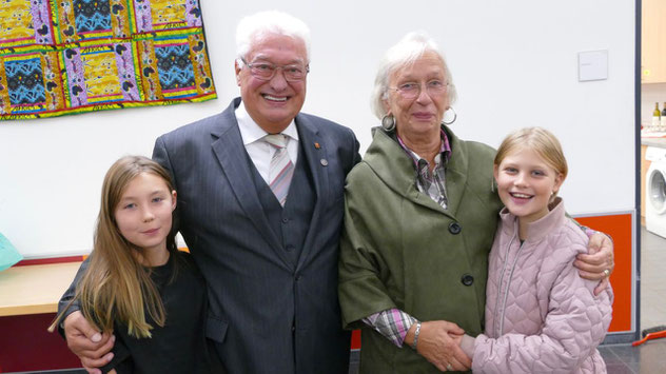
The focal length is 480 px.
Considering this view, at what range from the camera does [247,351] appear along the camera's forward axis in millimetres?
1471

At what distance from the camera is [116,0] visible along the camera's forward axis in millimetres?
2594

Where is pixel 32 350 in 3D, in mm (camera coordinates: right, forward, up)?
(-1900, 3010, -1032)

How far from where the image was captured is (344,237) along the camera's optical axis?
1.55 metres

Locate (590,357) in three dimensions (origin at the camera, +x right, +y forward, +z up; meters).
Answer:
(0.76, 1.41, -0.50)

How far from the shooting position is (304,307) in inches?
58.1

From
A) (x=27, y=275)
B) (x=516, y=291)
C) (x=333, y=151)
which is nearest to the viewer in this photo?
(x=516, y=291)

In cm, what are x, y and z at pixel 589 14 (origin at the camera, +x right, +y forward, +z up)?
(142, 264, 96)

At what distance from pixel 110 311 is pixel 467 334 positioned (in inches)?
41.7

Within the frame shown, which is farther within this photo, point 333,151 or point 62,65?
point 62,65

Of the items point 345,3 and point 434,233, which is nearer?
point 434,233

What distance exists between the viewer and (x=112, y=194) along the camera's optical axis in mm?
1427

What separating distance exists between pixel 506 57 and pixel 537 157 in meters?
1.59

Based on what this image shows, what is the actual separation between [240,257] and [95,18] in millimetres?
1918

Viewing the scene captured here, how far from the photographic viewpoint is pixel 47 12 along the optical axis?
261 cm

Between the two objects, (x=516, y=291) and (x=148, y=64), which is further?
(x=148, y=64)

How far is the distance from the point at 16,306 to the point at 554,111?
9.67 ft

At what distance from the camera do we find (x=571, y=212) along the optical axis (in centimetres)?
280

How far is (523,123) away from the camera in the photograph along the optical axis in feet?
9.04

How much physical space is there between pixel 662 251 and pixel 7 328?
5727 millimetres

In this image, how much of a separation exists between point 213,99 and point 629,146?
2409 mm

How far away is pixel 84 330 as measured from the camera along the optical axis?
1.40 m

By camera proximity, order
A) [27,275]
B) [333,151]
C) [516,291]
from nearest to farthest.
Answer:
[516,291] < [333,151] < [27,275]
